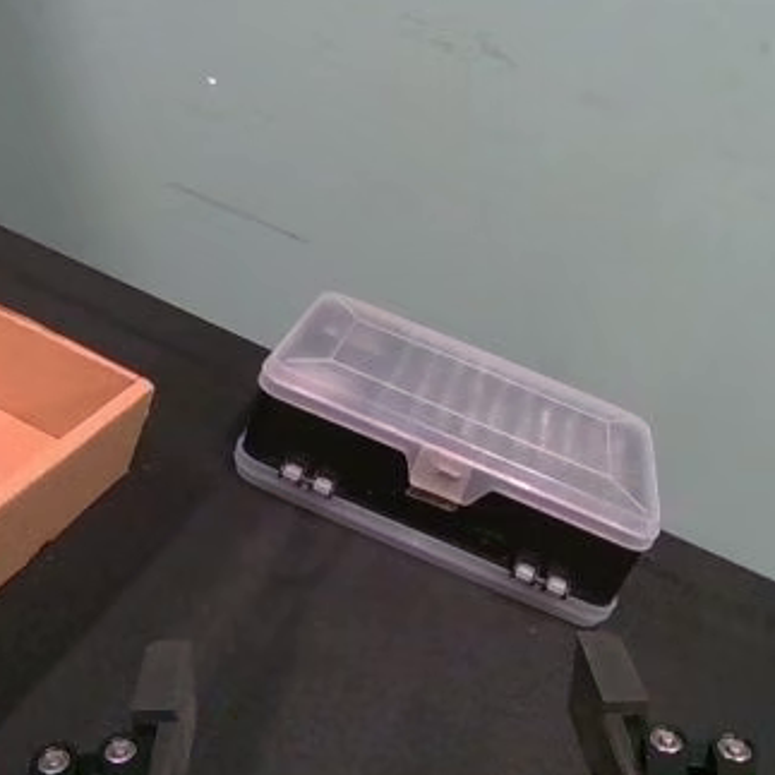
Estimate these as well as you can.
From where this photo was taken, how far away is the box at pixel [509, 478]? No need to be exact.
34 cm, roughly.
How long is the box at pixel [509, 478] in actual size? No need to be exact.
Probably 15 cm.
